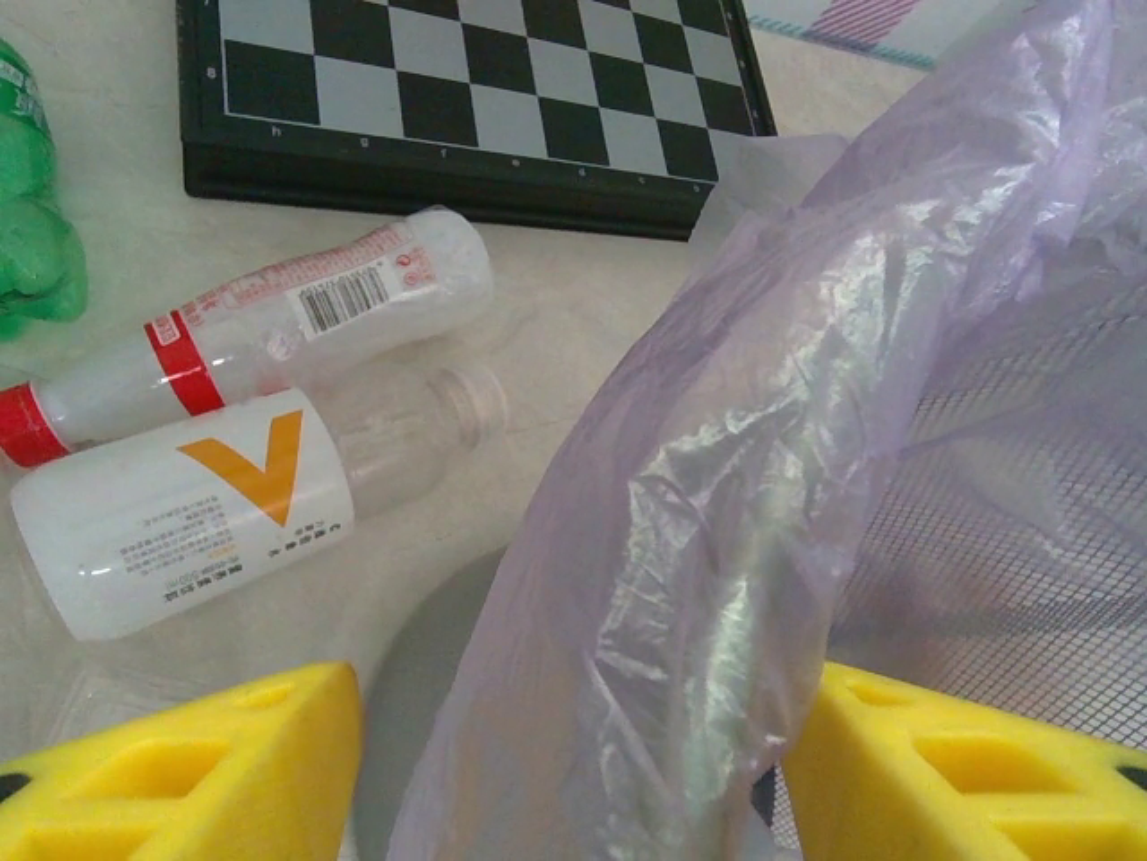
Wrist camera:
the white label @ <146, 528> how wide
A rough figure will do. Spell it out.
six centimetres
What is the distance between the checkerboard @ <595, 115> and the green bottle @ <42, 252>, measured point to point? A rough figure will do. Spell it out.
twenty-eight centimetres
